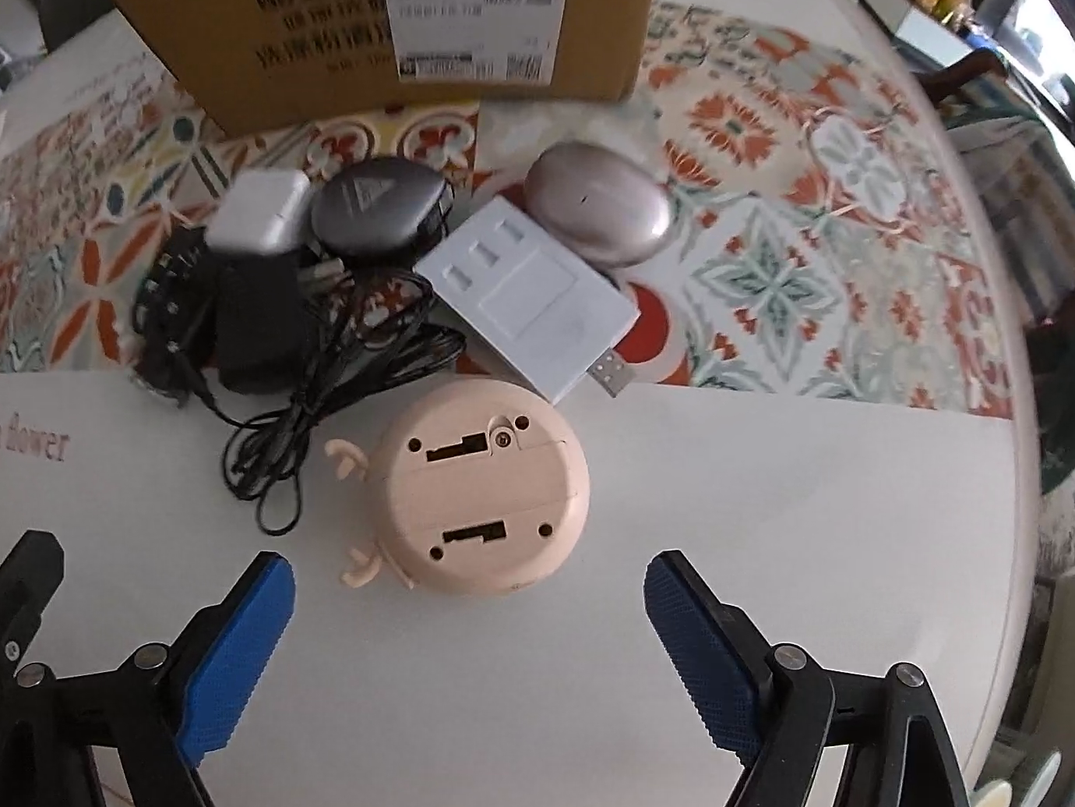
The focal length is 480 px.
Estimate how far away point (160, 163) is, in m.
0.236
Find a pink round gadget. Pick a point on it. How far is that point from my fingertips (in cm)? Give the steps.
Where the fingertips would meet: pixel (471, 558), depth ≈ 12.9 cm
Pink round gadget: pixel (480, 482), depth ≈ 14.2 cm
Forward = object depth − fingertip depth = 14.2 − 12.9 = 1.3 cm
Right of the fingertips ≈ 0.3 cm
Down from the fingertips ≈ -2.0 cm
Distance = √(forward² + right² + down²) = √(1.3² + 0.3² + (-2.0)²) = 2.4 cm
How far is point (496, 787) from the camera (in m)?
0.155
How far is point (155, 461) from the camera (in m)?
0.197
